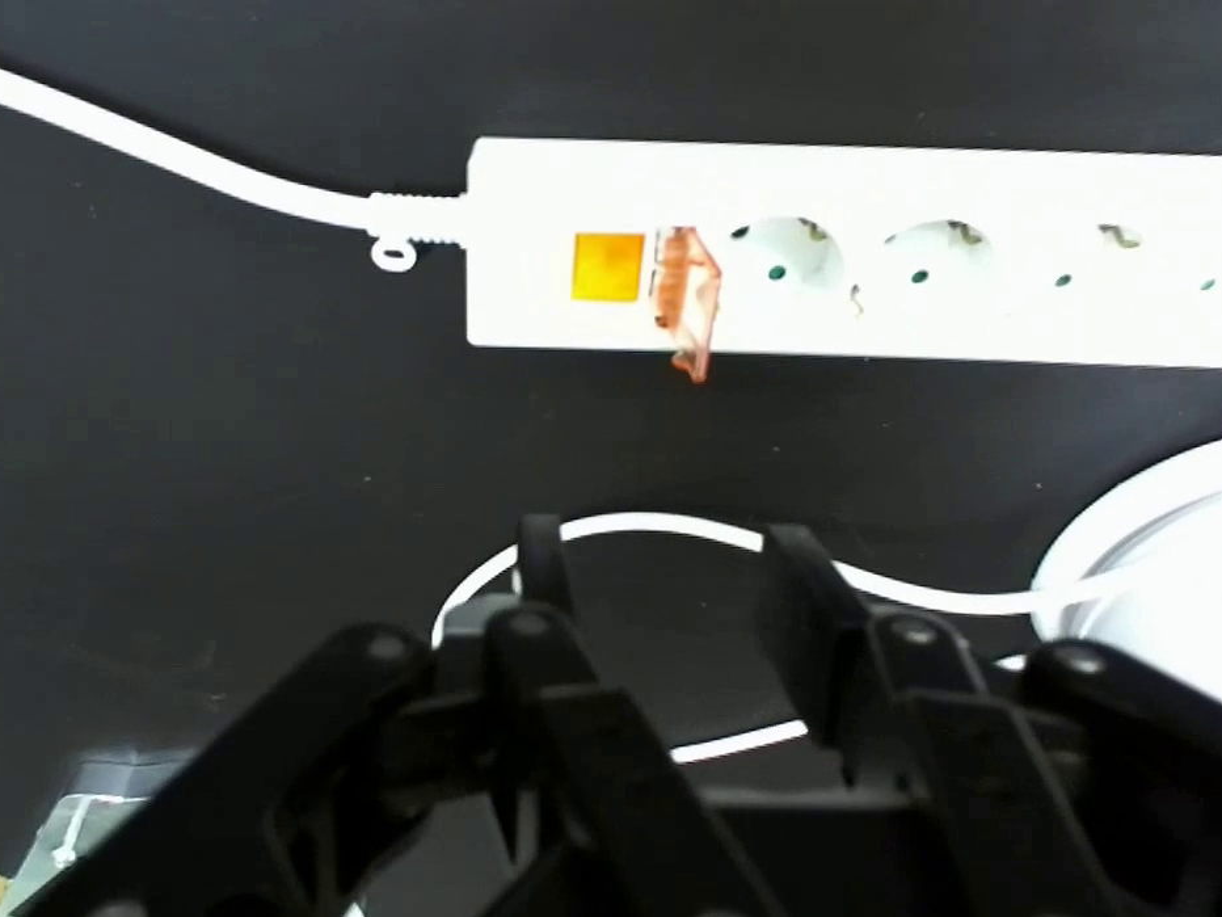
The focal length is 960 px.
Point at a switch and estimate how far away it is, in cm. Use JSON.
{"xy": [609, 266], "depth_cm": 27.4}
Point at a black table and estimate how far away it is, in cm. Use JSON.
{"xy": [42, 433], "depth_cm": 35.9}
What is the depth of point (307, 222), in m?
0.302
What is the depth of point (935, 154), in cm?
28.4
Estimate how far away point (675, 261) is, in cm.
27.3
